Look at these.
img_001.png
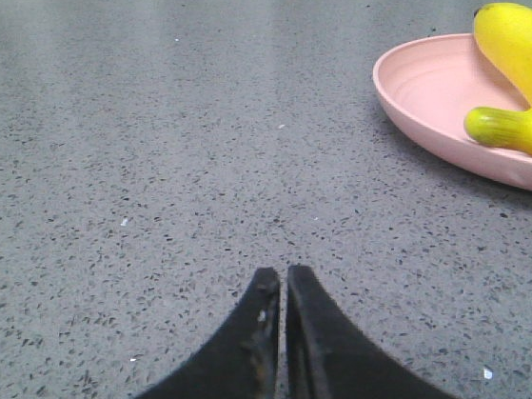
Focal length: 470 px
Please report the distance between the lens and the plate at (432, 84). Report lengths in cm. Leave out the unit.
33.0

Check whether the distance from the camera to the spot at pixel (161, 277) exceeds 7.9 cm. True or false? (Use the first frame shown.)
True.

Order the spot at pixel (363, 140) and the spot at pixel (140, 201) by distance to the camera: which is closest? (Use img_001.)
spot at pixel (140, 201)

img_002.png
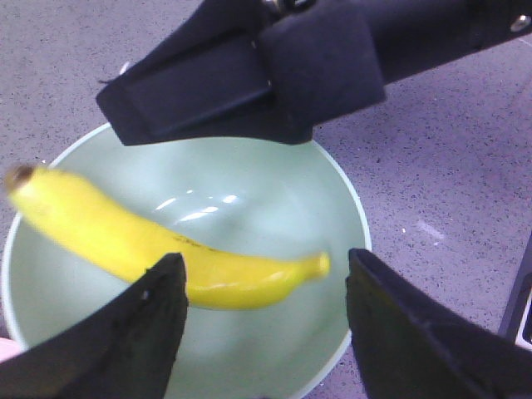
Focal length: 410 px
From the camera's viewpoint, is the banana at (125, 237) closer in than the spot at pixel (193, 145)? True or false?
True.

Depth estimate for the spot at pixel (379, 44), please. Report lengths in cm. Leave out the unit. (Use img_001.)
43.1

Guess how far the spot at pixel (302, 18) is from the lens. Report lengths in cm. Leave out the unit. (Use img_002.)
10.2

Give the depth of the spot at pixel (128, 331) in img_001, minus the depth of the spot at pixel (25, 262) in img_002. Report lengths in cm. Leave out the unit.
-4.5

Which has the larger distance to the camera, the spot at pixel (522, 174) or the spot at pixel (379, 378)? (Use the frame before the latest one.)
spot at pixel (522, 174)

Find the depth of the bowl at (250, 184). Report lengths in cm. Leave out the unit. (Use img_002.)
31.6

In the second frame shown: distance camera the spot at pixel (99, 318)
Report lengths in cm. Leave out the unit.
7.6

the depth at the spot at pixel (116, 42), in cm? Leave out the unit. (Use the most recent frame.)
43.7

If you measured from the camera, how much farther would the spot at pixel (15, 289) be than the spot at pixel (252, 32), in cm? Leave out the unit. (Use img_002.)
7.3

